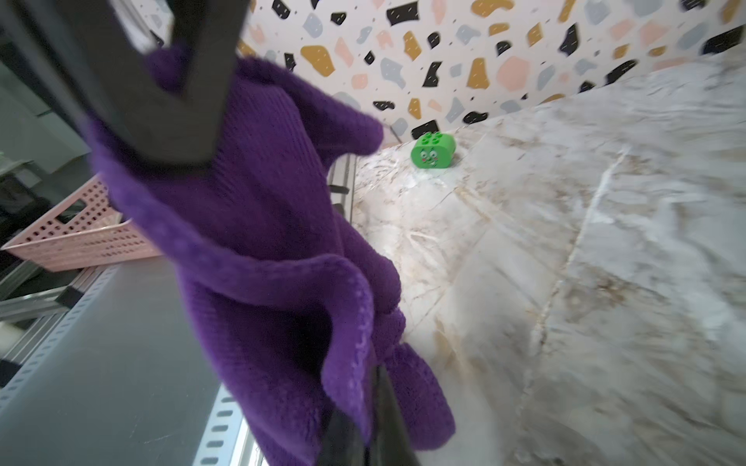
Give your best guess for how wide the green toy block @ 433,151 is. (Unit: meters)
Looks like 0.064 m.
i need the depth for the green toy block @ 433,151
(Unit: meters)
I'd say 0.390 m.
